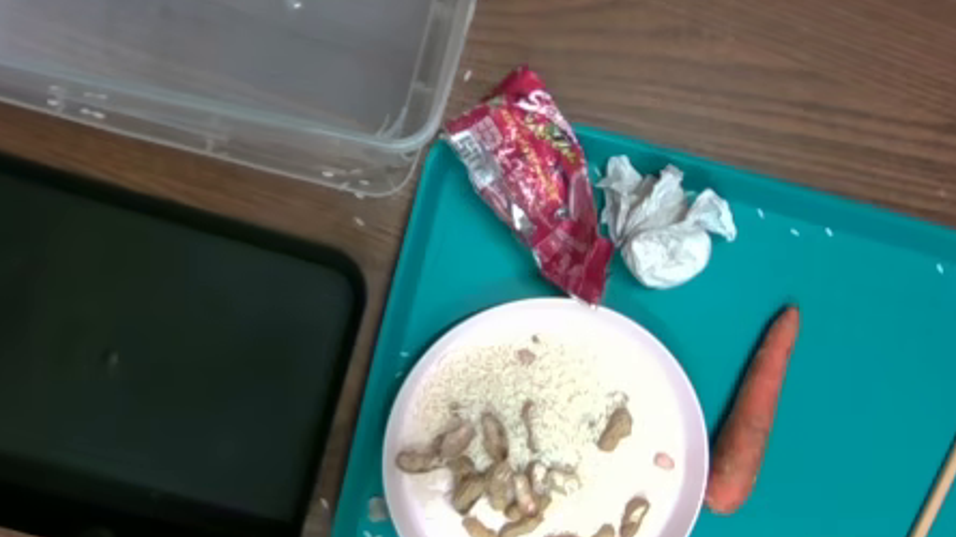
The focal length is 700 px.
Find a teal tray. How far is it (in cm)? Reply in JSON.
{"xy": [911, 291], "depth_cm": 43.1}
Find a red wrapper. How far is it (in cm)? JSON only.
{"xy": [514, 144], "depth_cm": 38.4}
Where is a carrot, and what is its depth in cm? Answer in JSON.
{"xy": [740, 452], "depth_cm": 39.7}
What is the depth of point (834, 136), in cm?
42.8
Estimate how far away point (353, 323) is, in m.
0.401
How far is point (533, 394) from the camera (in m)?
0.399
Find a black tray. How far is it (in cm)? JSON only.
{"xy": [76, 334], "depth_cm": 39.4}
